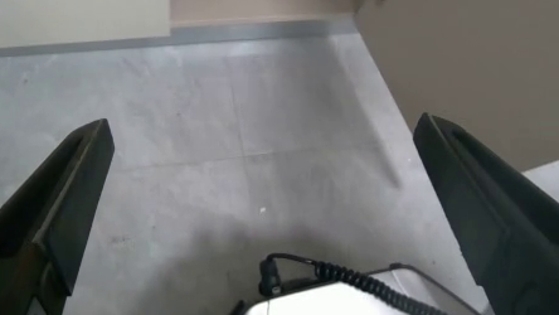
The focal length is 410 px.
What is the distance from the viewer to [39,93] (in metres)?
0.770

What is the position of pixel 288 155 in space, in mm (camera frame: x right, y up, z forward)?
(17, 5, 858)

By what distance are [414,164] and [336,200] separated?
0.198 meters

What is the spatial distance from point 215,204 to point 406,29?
466 millimetres

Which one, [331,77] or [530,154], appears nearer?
[530,154]

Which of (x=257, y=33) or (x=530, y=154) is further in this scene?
(x=257, y=33)

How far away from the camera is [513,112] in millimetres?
593

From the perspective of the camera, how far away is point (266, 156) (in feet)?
2.774

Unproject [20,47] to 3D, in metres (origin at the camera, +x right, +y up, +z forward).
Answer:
(-0.515, 0.220, 0.755)

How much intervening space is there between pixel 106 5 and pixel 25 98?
0.286 metres

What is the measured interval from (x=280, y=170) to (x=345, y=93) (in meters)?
0.239

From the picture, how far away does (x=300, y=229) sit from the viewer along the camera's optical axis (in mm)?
814

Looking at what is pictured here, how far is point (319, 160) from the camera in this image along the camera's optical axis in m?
0.869

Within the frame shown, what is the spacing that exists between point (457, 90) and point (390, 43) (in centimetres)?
16.1

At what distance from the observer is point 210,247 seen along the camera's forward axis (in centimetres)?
76.3

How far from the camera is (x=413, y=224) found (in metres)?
0.871

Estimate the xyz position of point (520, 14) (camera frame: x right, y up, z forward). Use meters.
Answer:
(0.300, 0.179, 0.538)

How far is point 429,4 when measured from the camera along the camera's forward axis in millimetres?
657

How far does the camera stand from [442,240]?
874 mm

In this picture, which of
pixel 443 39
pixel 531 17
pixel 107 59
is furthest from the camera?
pixel 107 59

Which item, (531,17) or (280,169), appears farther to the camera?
(280,169)

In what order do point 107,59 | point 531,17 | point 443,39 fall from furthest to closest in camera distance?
point 107,59, point 443,39, point 531,17

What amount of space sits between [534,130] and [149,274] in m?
0.639
